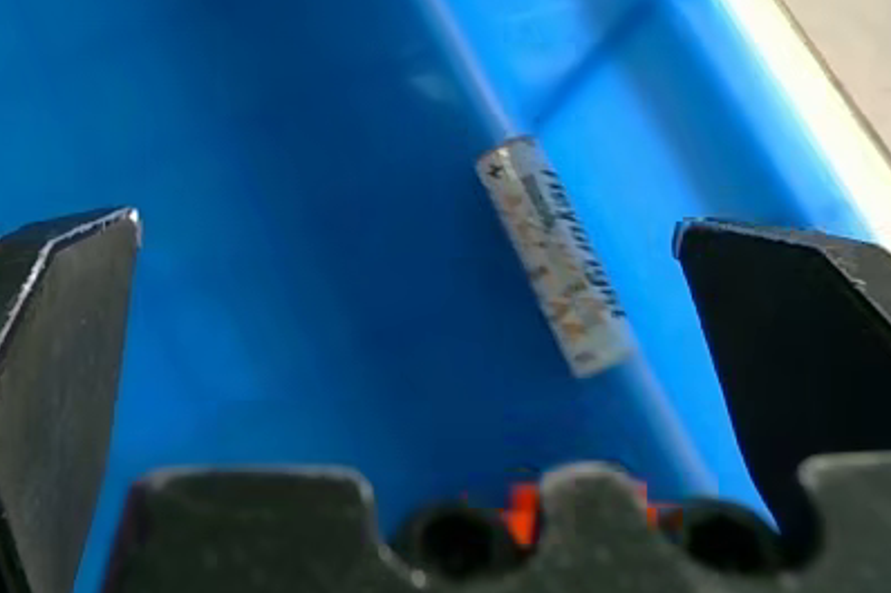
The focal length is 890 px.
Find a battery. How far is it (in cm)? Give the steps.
Location: (556, 256)
Endpoints: (504, 145), (609, 368)
Span in the image = √((609 − 504)² + (368 − 145)²) = 246 px
Actual span ≈ 4.6 cm
Distance from the camera = focal length × actual span ÷ span in the image = 890 × 4.6 ÷ 246 = 16.6 cm
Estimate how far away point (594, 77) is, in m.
0.186
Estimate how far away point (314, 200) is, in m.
0.172
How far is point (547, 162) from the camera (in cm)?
17.8
